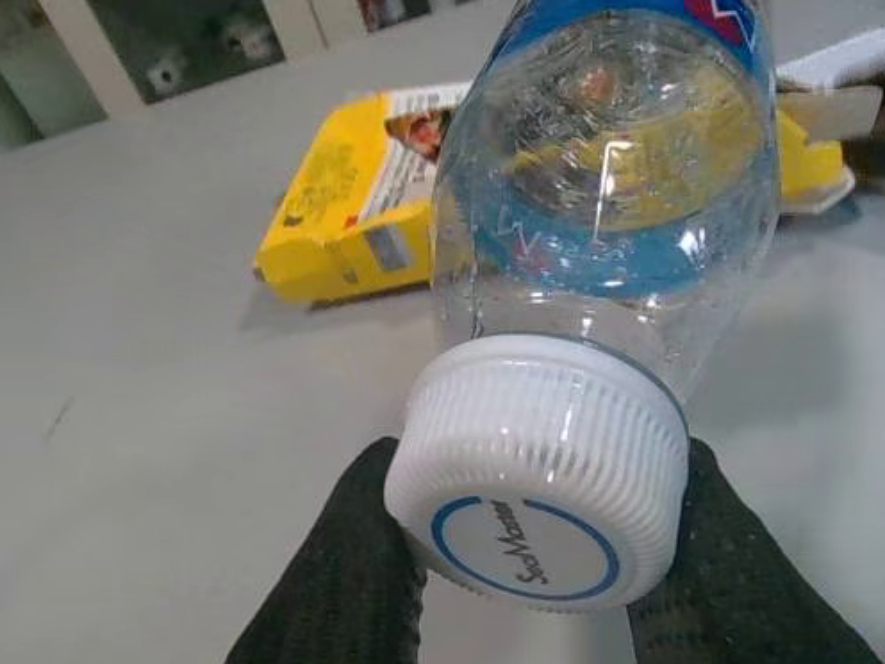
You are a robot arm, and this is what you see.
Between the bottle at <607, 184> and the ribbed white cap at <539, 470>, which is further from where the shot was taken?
the bottle

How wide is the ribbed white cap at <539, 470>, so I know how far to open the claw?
2.8 cm

